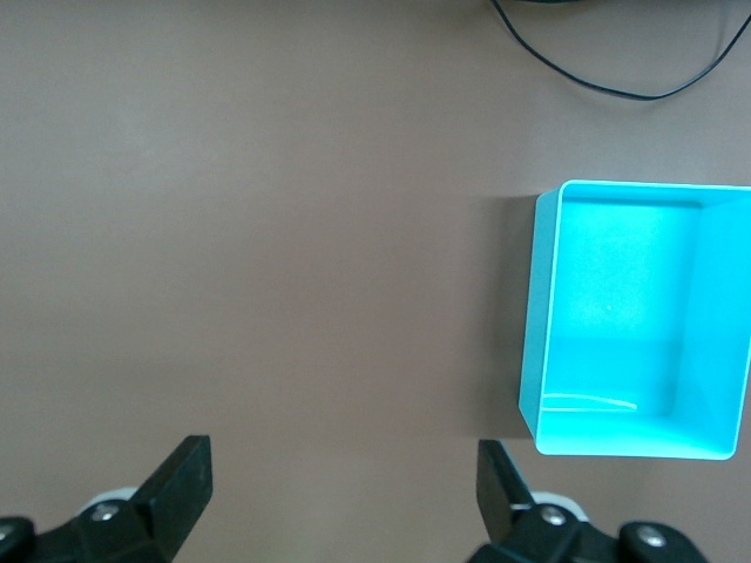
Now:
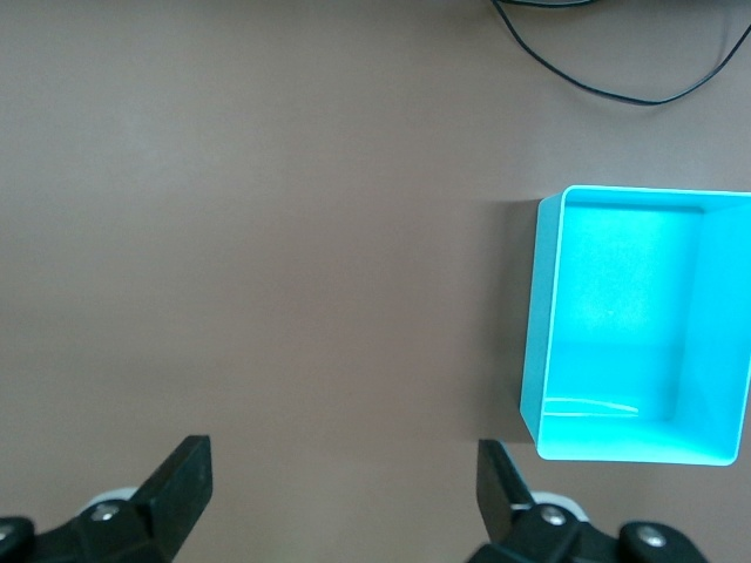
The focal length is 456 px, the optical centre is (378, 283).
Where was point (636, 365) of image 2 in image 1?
[635, 360]
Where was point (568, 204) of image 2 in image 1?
[566, 199]
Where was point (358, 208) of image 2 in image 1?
[356, 204]
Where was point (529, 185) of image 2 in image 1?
[527, 181]
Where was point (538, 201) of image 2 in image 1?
[535, 196]
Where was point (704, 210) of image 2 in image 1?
[702, 205]
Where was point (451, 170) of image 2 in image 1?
[448, 166]
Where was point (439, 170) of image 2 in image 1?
[437, 166]
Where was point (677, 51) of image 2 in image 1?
[674, 45]
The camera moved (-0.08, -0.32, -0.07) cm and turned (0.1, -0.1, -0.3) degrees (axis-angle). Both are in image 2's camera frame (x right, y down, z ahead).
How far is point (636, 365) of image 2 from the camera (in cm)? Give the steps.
In image 1: (635, 360)
Lens distortion: small
Without the rotation = (635, 360) rotated by (-0.1, 0.1, 0.3) degrees = (636, 362)
Disparity in y = 362 − 365 = -3 px, too small to triangulate
Estimated depth ≈ 62.7 cm
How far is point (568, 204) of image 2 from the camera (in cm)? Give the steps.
In image 1: (566, 199)
Lens distortion: small
Without the rotation = (566, 199) rotated by (-0.1, 0.1, 0.3) degrees = (567, 201)
Disparity in y = 201 − 204 = -3 px, too small to triangulate
Estimated depth ≈ 59.2 cm
